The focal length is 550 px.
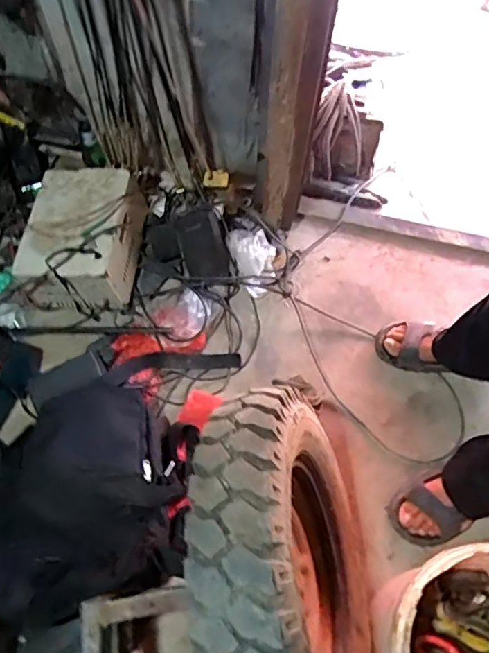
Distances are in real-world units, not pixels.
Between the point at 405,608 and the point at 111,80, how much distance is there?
1.062 metres

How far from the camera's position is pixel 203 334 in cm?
123.3

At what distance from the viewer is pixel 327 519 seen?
99.0 centimetres

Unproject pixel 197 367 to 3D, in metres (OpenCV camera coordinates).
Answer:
(-0.106, 0.088, 1.229)

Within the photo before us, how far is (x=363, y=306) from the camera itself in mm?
1306

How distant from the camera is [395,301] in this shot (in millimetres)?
1328

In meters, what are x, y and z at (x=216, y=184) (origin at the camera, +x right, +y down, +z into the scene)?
(-0.062, -0.315, 1.192)

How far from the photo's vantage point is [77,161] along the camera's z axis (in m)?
1.441

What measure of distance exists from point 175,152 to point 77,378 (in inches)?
23.71

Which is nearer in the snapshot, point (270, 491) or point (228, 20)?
point (270, 491)

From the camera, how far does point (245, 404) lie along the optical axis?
2.536 ft

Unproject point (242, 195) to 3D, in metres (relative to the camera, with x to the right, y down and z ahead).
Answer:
(-0.006, -0.336, 1.378)

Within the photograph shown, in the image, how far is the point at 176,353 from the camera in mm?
1224

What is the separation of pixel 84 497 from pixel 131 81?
82.7 cm

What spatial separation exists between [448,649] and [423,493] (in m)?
0.326

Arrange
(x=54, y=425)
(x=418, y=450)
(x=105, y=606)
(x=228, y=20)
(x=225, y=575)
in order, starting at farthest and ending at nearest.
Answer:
1. (x=418, y=450)
2. (x=54, y=425)
3. (x=228, y=20)
4. (x=105, y=606)
5. (x=225, y=575)

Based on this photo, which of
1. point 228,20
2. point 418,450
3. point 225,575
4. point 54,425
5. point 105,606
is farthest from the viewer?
point 418,450

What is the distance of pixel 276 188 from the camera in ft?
3.975

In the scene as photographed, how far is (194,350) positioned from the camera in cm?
123.1

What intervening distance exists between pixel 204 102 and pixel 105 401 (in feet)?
2.233

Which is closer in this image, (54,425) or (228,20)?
(228,20)

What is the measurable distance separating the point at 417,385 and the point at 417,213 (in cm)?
48.0

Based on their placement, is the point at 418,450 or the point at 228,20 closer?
the point at 228,20
